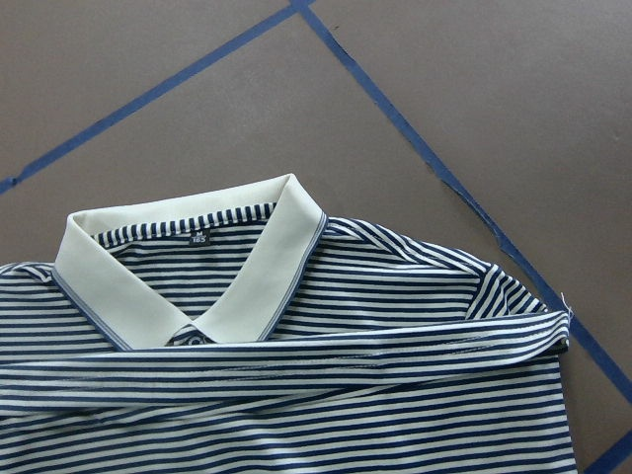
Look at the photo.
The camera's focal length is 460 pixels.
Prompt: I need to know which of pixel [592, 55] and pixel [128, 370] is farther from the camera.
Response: pixel [592, 55]

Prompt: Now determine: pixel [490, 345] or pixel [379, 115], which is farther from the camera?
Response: pixel [379, 115]

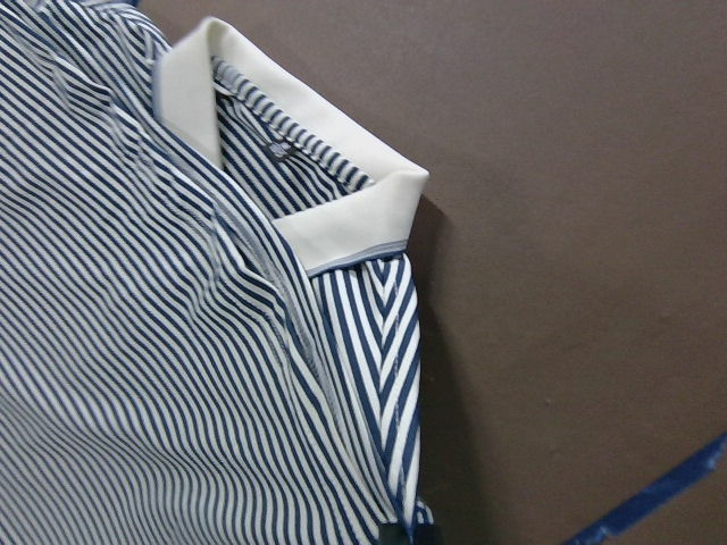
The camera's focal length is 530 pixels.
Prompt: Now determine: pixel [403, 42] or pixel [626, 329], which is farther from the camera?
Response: pixel [403, 42]

